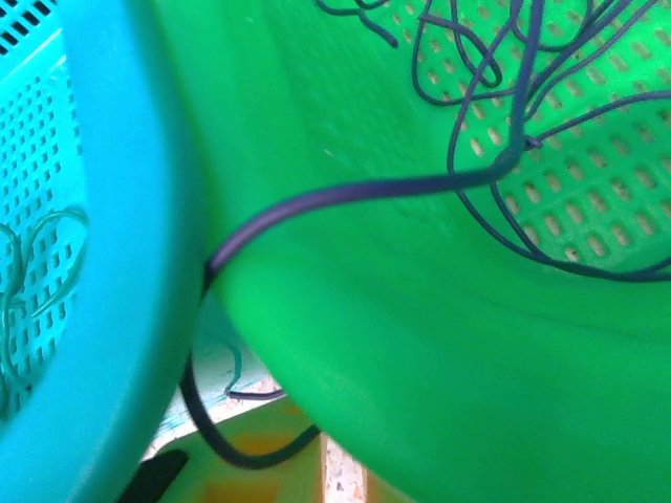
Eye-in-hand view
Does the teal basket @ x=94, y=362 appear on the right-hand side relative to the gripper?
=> no
